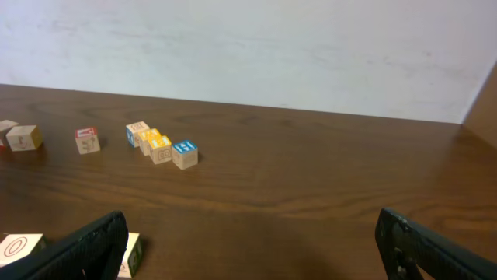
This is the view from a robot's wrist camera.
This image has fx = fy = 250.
The fingertips would draw even with the ball-marked block at pixel (138,127) after a forward move of 320 millimeters.
Horizontally, the bug-marked block at pixel (185,150) is offset from the gripper to the left.
Along the gripper's pointing direction, the bug-marked block at pixel (185,150) lies ahead of the fingertips by 264 millimeters.
With respect to the fingers, the ball-marked block at pixel (138,127) is located on the left.
